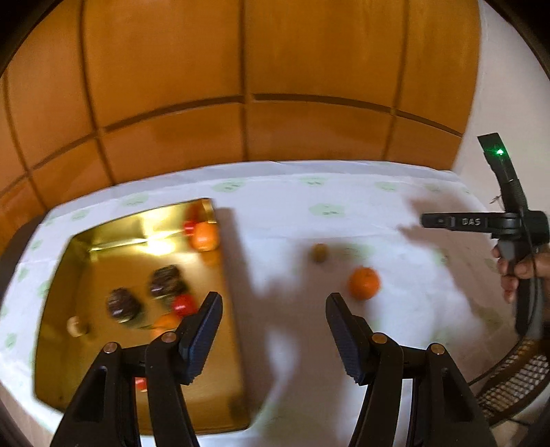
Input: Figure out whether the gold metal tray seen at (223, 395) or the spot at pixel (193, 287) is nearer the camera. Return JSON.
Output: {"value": "gold metal tray seen at (223, 395)"}
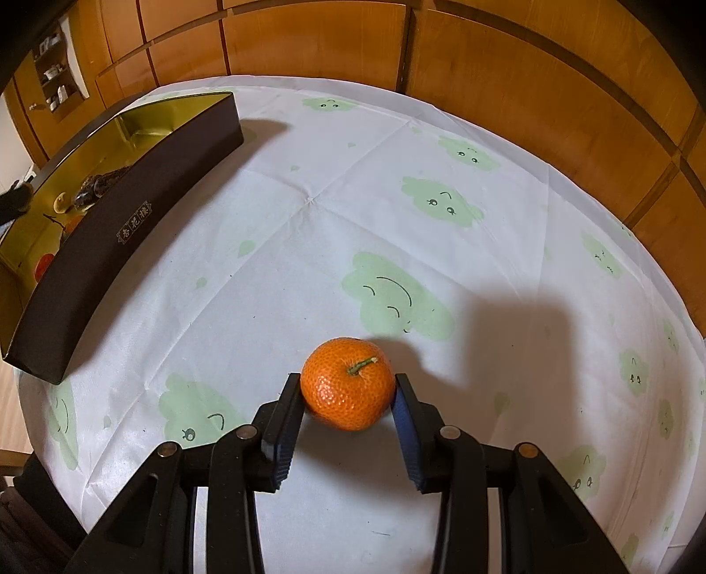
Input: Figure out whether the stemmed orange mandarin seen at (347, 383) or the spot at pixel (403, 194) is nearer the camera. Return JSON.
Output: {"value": "stemmed orange mandarin seen at (347, 383)"}
